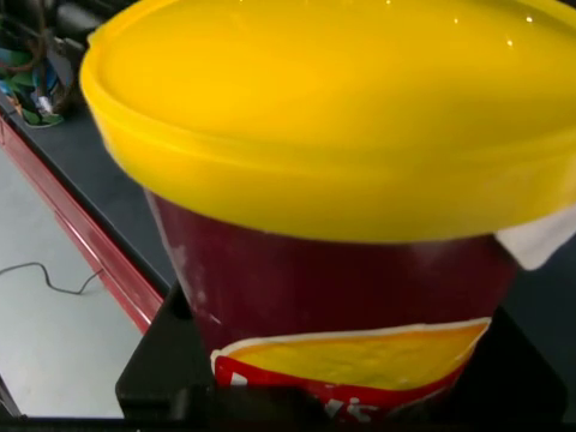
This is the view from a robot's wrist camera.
**Question:** Depth to pixel (x=41, y=337), please. In centimetres, please. Format: JSON
**Answer:** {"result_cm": 129.3}

**Question:** camera to pixel (x=6, y=277) distance pls
In centimetres, please. Format: JSON
**Answer:** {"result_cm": 145.3}

**Question:** When you look at this picture and think about how far things are from the camera, which would you say is nearer, pixel (x=120, y=231) or pixel (x=535, y=285)? Format: JSON
**Answer:** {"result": "pixel (x=535, y=285)"}

**Question:** So how far is pixel (x=18, y=109) from pixel (x=120, y=231)? In centimetres, please. Format: JSON
**Answer:** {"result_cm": 27.2}

